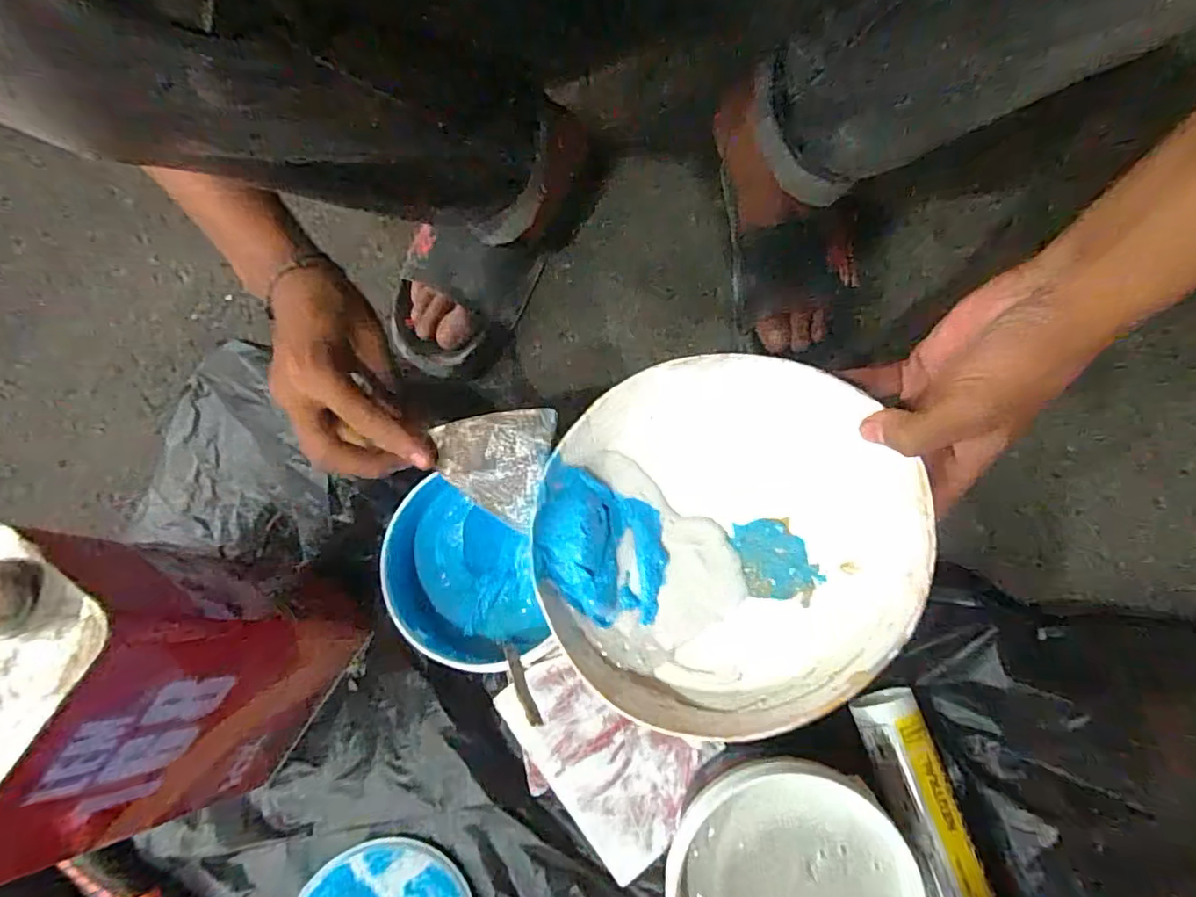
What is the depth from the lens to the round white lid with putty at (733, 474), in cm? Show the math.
Edge pixels: (540, 583), (932, 583)
Physical size across the view ≈ 22.1 cm
Apparent size = 932 - 540 = 392 px
Focal length ≈ 590 px
Distance from the camera = focal length × physical size / apparent size = 590 × 22.1 / 392 = 33.3 cm
